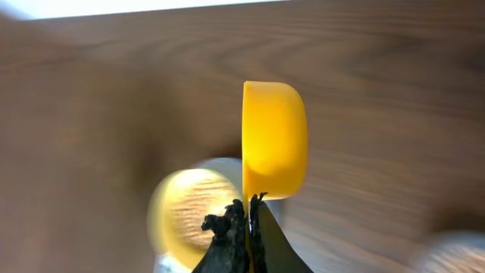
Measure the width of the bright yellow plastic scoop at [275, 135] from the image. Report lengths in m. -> Close to 0.032 metres.
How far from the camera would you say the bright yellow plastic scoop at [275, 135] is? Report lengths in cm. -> Looks like 11.4 centimetres.
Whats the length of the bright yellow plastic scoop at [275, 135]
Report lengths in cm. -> Estimated 5.8 centimetres.
